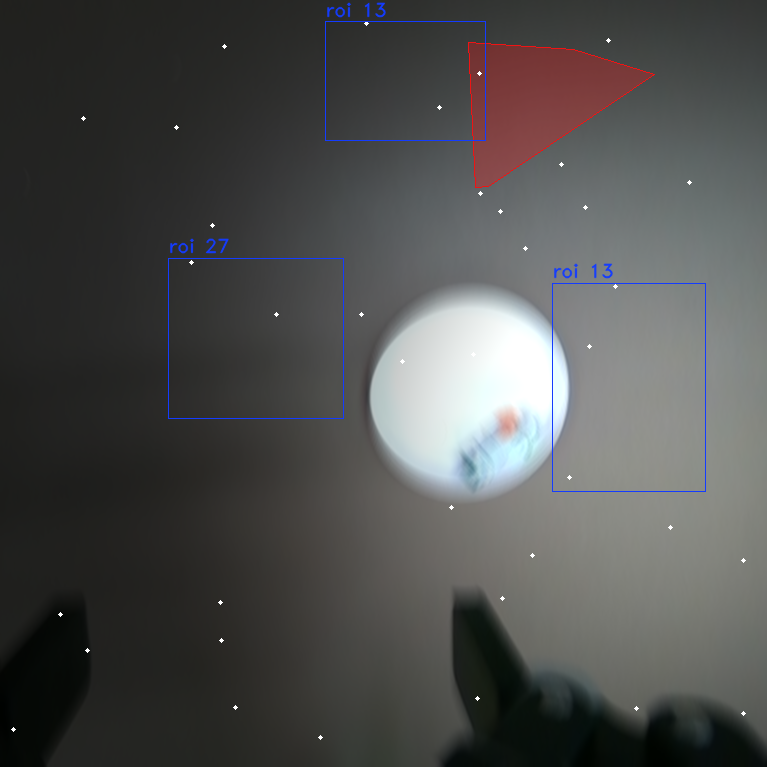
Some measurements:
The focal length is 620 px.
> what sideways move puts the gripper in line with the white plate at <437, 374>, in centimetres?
right: 13.3 cm
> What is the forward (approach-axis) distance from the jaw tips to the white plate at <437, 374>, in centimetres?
41.9 cm
